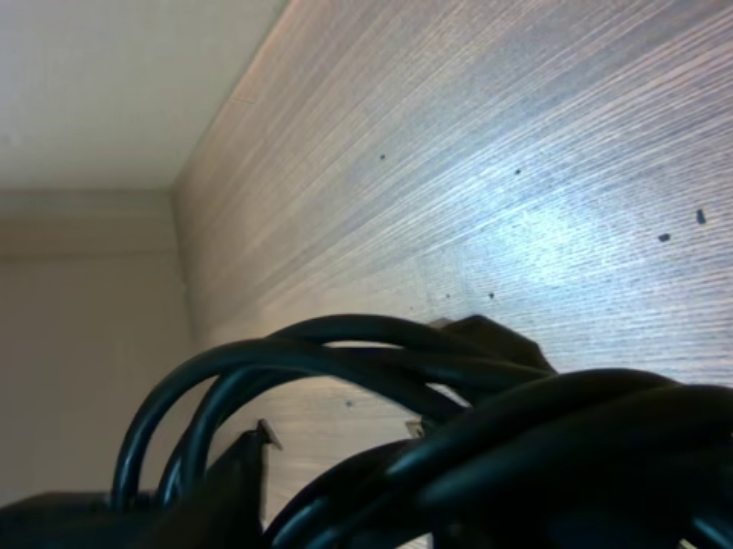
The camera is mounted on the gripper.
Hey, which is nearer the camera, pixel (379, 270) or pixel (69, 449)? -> Pixel (379, 270), I think.
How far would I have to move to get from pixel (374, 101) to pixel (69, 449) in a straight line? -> I get 28.0 in.
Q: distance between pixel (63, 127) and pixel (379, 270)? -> It's about 19.3 in.
